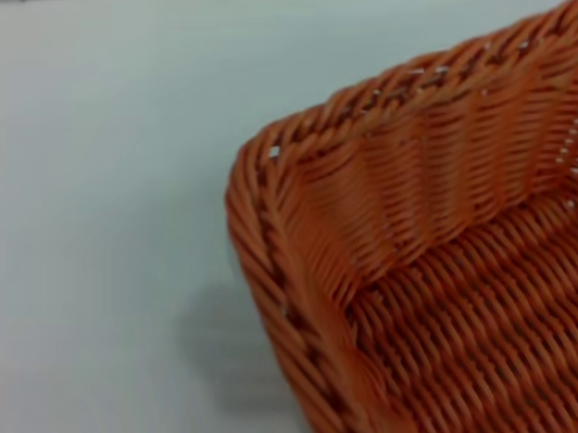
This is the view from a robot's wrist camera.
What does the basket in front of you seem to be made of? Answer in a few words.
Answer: Woven wicker-like strands
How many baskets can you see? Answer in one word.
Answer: One
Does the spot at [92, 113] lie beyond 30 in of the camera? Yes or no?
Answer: No
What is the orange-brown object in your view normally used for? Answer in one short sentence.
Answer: It is normally used for holding or carrying things.
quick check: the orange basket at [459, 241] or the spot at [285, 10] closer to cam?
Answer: orange basket at [459, 241]
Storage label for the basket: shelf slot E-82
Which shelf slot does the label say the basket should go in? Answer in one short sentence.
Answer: The basket should go in shelf slot E-82.
